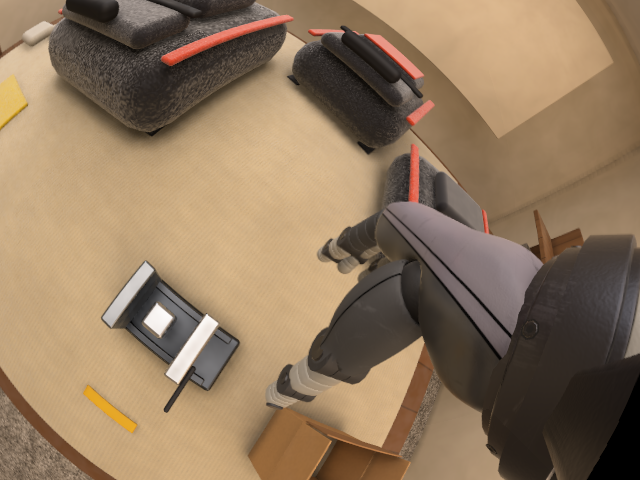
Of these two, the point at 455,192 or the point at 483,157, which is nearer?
the point at 455,192

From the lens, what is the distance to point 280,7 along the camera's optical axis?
163.9cm

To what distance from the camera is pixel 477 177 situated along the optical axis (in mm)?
2093

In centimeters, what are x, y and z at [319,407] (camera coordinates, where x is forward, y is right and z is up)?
(46.3, -0.1, -36.7)

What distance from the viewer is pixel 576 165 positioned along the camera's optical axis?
1344 millimetres

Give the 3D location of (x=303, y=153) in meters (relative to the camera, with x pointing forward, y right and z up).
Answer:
(0.677, -0.047, 0.245)

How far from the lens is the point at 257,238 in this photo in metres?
0.532

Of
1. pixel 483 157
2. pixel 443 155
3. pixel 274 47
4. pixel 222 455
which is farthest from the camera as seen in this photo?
pixel 443 155

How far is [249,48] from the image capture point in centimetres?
51.9

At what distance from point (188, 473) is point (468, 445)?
5.507 feet

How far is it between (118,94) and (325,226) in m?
0.578

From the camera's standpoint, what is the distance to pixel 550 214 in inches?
63.21

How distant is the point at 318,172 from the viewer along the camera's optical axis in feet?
2.229

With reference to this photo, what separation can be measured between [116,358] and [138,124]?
47.3 centimetres

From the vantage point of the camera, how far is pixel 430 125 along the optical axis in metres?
1.987

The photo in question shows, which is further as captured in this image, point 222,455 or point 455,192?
point 455,192

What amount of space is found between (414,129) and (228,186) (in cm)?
213.1

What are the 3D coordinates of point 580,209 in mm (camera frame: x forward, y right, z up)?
(1288, 2232, 261)

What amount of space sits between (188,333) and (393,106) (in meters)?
0.760

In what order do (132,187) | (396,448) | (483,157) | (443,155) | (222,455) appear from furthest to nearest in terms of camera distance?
(443,155) > (483,157) > (396,448) > (132,187) > (222,455)

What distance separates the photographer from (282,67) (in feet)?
2.573

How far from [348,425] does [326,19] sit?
2.662 meters

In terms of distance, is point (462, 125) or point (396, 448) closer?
point (396, 448)
